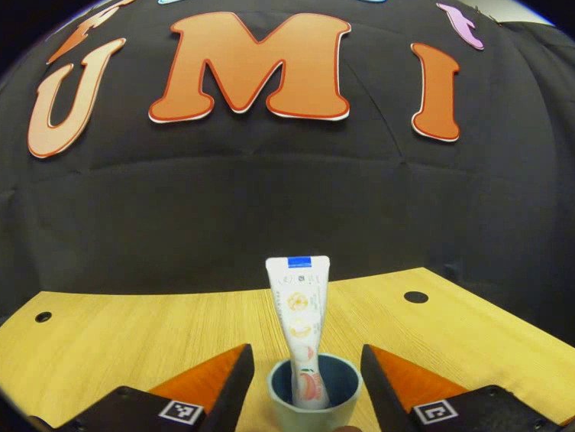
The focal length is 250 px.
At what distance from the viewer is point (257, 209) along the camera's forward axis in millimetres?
492

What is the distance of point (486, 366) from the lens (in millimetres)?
223

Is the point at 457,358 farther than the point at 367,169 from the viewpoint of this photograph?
No

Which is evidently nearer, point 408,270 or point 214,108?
point 214,108

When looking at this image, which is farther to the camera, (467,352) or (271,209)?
(271,209)

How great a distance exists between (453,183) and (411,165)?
0.181m

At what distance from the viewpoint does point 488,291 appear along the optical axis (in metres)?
0.666

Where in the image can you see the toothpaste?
(300, 320)

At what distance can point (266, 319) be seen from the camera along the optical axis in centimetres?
45.5

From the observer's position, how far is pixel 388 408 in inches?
2.60

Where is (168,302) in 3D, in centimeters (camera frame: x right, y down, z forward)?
(-28.8, 22.2, 49.8)

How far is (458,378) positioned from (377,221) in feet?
1.403

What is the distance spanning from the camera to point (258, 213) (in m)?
0.494

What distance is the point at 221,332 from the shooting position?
16.05 inches

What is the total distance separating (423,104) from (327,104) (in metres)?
0.263

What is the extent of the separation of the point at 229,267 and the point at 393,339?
37.7cm

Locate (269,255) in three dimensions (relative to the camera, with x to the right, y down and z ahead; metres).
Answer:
(-0.039, 0.098, 0.529)

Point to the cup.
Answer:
[312, 425]

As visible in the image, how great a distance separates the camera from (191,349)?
0.352 m
